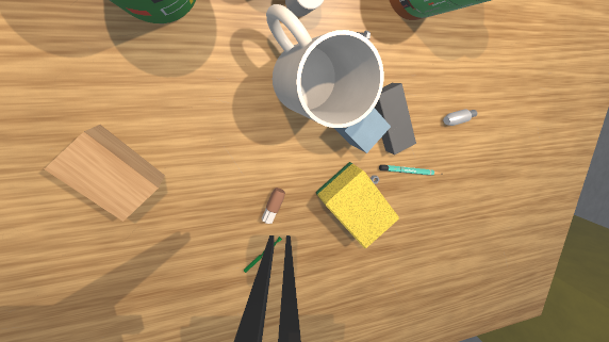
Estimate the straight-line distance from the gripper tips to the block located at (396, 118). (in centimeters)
Approximately 20.6 centimeters
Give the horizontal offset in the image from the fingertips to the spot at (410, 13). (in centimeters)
Right: 12.4 centimeters
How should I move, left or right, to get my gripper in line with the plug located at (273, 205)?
Left
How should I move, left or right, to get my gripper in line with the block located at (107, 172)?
Left
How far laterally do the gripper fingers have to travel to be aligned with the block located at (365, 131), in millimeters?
Right: 79 millimeters
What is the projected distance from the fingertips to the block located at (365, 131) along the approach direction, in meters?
Approximately 0.129 meters
